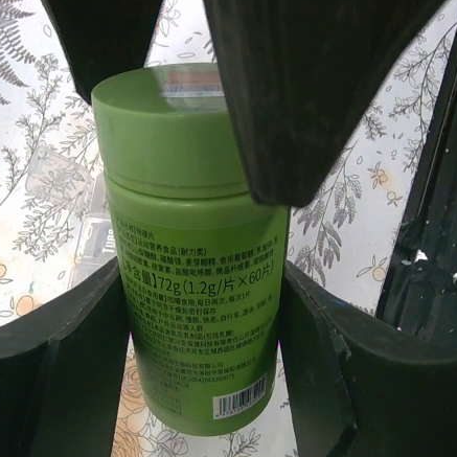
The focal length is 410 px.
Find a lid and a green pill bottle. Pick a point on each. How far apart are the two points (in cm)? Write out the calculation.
Lid: at (167, 143), depth ≈ 8.0 cm
Green pill bottle: at (202, 251), depth ≈ 9.3 cm
Offset in the image plane ≈ 2.3 cm
Depth offset = 9.3 - 8.0 = 1.3 cm
Straight-line distance = √(offset in the image plane² + depth offset²) = √(2.3² + 1.3²) = 2.6 cm
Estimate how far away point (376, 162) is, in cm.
26.8
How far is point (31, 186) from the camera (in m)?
0.274
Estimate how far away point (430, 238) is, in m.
0.255
